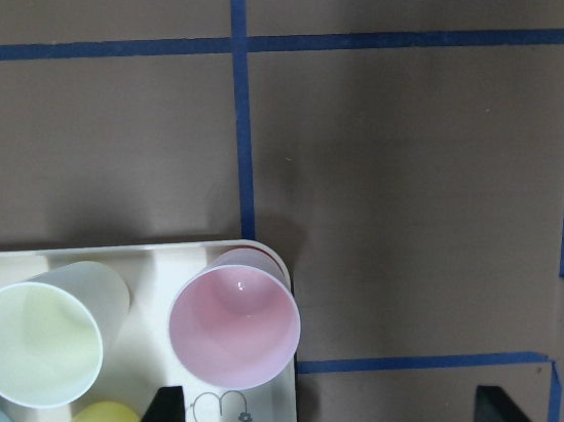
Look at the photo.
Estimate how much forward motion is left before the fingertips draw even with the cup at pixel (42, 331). 15.9 cm
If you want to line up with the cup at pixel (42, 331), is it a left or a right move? Left
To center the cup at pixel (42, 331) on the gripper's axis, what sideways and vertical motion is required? 18.7 cm to the left; 3.3 cm down
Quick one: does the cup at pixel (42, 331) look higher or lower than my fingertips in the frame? Higher
